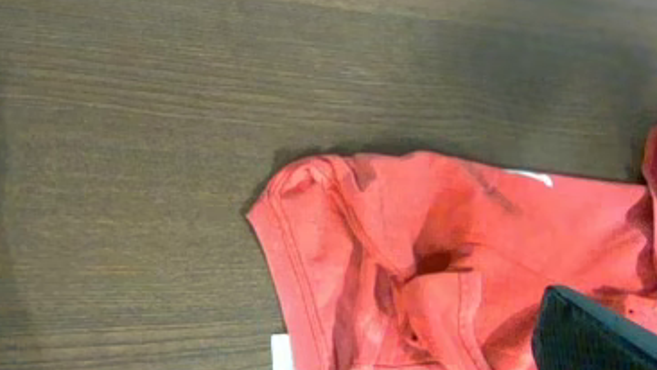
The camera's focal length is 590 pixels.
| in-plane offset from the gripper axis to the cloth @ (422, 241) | 11.4cm to the right / 18.4cm down. |
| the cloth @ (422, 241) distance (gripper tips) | 33.3cm. |
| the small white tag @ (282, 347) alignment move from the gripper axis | 1.6cm to the right / 22.4cm down. |
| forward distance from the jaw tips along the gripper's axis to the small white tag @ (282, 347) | 19.7cm. |
